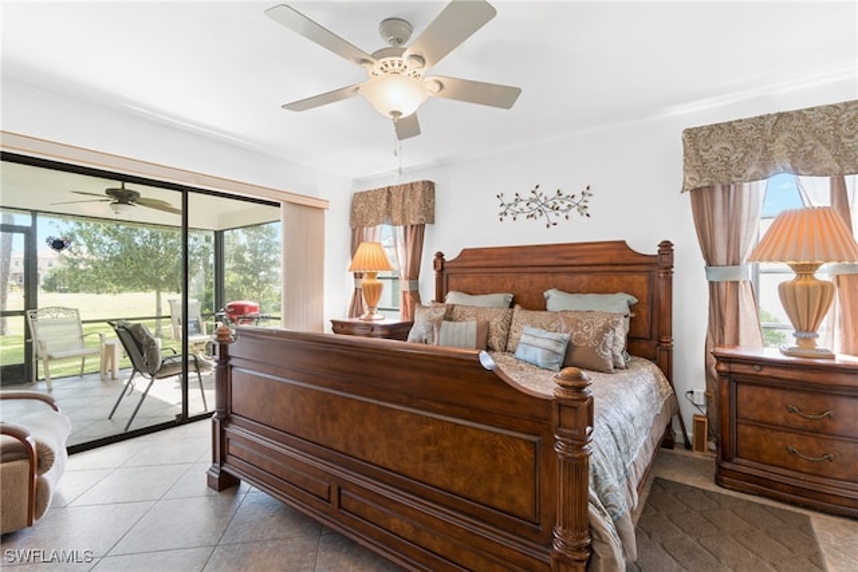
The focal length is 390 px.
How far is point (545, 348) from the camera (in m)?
2.54
